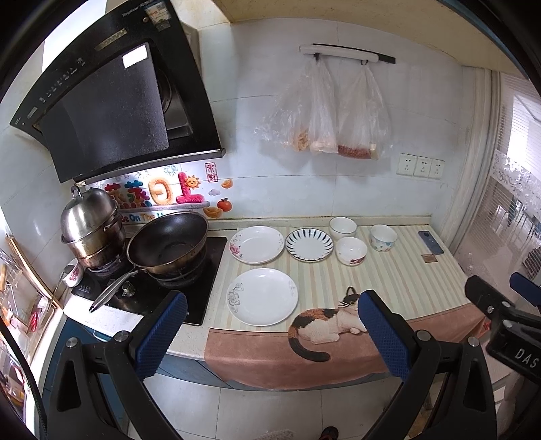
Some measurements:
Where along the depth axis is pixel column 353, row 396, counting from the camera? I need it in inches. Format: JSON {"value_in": 33.2}
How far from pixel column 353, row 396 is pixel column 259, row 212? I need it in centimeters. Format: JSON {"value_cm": 117.5}
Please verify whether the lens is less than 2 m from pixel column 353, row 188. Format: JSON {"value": true}
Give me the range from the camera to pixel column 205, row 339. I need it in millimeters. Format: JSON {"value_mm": 502}
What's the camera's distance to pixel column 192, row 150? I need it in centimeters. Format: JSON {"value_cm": 61.7}
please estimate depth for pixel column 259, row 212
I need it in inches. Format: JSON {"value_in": 34.1}
